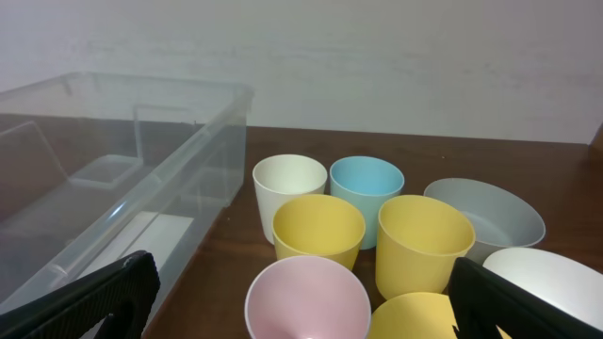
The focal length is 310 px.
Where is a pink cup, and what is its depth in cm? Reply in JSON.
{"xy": [306, 301], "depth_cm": 23.0}
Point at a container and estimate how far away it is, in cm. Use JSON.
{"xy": [122, 144], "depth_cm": 46.7}
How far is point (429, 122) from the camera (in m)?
0.59
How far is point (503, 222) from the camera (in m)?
0.36
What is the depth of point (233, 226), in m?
0.36
